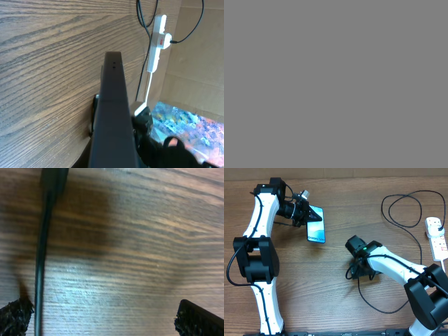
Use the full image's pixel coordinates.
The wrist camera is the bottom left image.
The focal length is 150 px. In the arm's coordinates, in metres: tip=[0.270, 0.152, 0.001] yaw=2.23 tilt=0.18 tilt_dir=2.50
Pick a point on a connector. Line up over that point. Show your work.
Connector: at (53, 179)
Going straight down, the gripper lands at: (102, 295)
Gap right in the image ≈ -0.024 m
Gap up in the image ≈ 0.073 m
Image right, in the arm's axes = (cos(yaw), sin(yaw)) = (cos(2.23), sin(2.23)) = (-0.612, 0.790)
Image up, in the arm's axes = (-sin(yaw), cos(yaw)) = (-0.790, -0.612)
Move = gap right × image right + gap up × image up = -0.024 × (-0.612, 0.790) + 0.073 × (-0.790, -0.612) = (-0.043, -0.064) m
Target = tip + move = (0.270, 0.152) + (-0.043, -0.064) = (0.227, 0.088) m
Length of the move = √((-0.043)² + (-0.064)²) = 0.077 m
Lined up before the move (within 0.02 m)? 0.077 ≥ 0.02, so no
